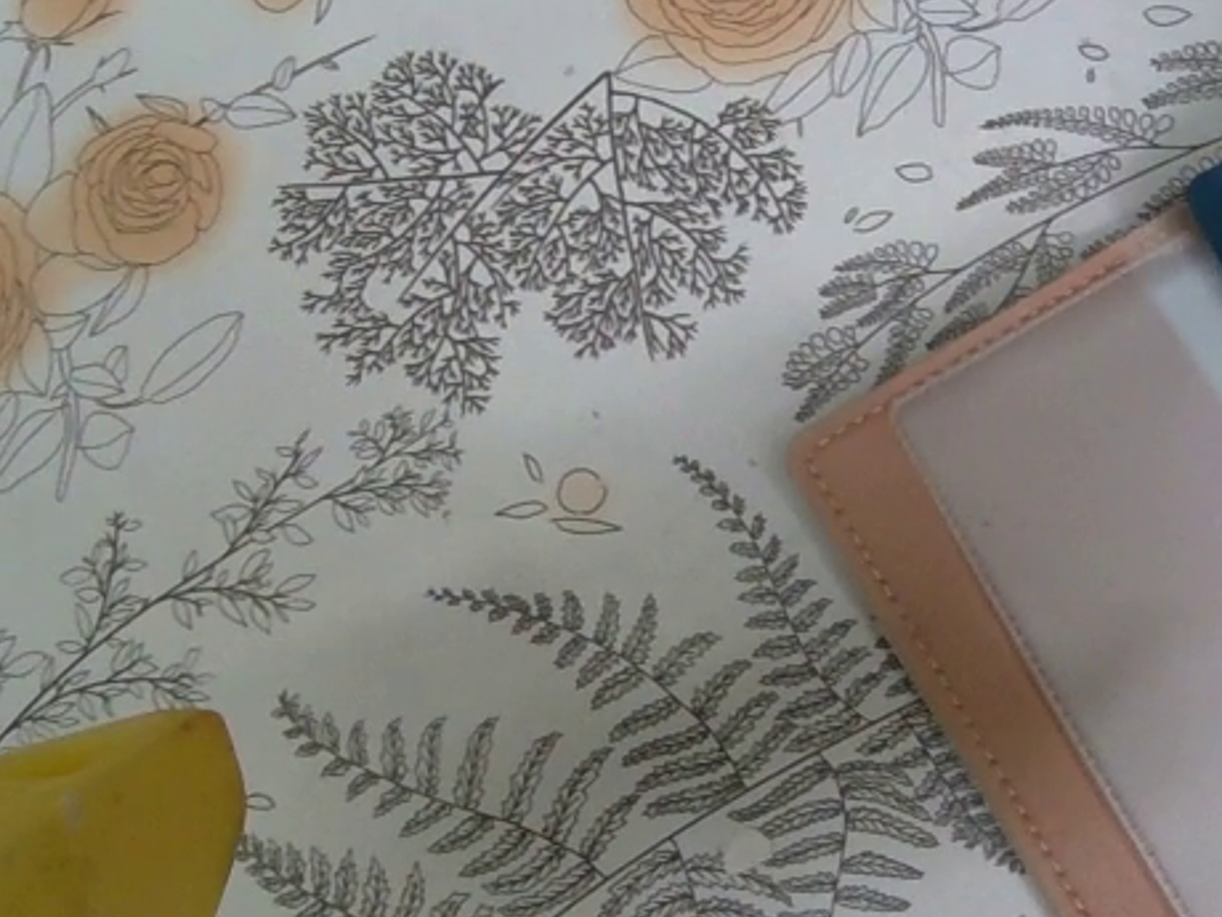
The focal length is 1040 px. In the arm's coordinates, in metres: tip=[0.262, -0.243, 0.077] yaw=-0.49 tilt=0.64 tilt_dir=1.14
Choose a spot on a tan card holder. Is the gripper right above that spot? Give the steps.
Tan card holder: pixel (1122, 639)
Where the gripper would land: (768, 679)
Gap right in the image ≈ 0.052 m
Gap up in the image ≈ 0.005 m
Image right, in the arm's axes = (cos(yaw), sin(yaw)) = (cos(-0.49), sin(-0.49)) = (0.882, -0.471)
Image up, in the arm's axes = (-sin(yaw), cos(yaw)) = (0.471, 0.882)
Move = gap right × image right + gap up × image up = 0.052 × (0.882, -0.471) + 0.005 × (0.471, 0.882) = (0.048, -0.020) m
Goal = tip + move = (0.262, -0.243) + (0.048, -0.020) = (0.310, -0.263) m
Distance to move = √(0.048² + (-0.020)²) = 0.052 m
Lined up (within 0.02 m)? 0.052 ≥ 0.02, so no
